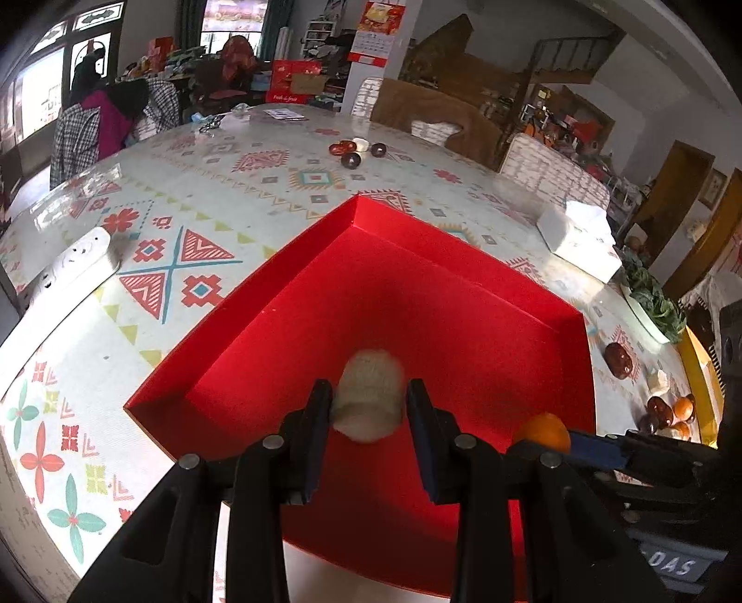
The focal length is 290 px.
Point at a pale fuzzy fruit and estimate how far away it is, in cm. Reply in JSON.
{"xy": [369, 394], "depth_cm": 10.7}
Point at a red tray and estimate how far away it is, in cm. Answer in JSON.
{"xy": [241, 320], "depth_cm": 15.6}
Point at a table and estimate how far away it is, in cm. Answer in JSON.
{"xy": [139, 288], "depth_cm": 16.2}
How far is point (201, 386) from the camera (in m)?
0.13
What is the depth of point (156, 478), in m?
0.10
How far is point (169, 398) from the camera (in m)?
0.11
